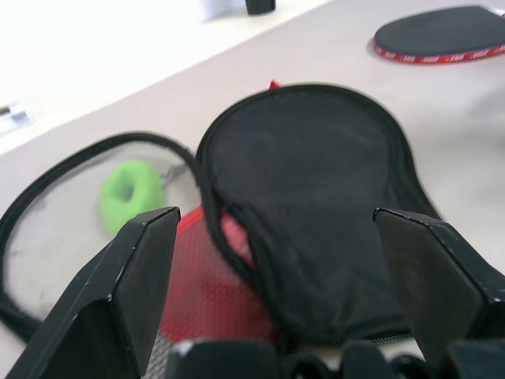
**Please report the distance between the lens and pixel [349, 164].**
approximately 242 mm

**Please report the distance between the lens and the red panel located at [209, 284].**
approximately 188 mm

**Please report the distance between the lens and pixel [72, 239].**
approximately 255 mm

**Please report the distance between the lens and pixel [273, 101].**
approximately 328 mm

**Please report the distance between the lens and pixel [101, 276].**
approximately 64 mm

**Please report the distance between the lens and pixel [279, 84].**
approximately 384 mm

